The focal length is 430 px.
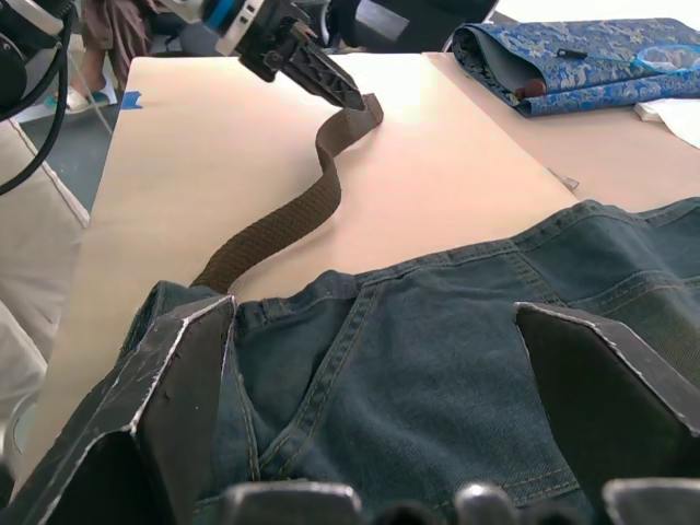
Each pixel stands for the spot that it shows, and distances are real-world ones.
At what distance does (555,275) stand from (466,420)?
0.449ft

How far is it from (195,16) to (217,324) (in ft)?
0.961

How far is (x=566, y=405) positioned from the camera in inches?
3.25

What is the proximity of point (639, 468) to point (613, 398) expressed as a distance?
0.034ft

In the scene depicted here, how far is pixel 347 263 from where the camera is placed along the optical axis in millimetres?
294

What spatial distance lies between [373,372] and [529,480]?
0.084 meters

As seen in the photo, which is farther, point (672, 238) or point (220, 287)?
point (672, 238)

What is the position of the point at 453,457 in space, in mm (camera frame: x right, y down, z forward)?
(45, 85, 188)

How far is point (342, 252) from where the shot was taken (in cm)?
30.0

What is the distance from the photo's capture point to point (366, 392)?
0.212m

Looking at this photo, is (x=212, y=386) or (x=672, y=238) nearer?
(x=212, y=386)

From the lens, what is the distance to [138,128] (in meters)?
0.405

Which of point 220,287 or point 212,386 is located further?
point 220,287

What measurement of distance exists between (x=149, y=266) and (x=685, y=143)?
1.765 feet

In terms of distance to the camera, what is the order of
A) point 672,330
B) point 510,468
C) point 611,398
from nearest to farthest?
point 611,398
point 510,468
point 672,330

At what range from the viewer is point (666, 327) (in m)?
0.248

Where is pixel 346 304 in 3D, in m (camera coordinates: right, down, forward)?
(-0.002, 0.025, 0.256)

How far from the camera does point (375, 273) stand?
277mm

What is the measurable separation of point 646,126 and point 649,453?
547 millimetres

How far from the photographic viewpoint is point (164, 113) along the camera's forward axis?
43.0 cm

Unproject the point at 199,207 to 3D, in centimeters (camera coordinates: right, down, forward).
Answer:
(-11.4, -4.2, 32.6)

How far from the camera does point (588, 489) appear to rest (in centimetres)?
7.6

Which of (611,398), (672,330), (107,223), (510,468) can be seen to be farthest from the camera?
(107,223)
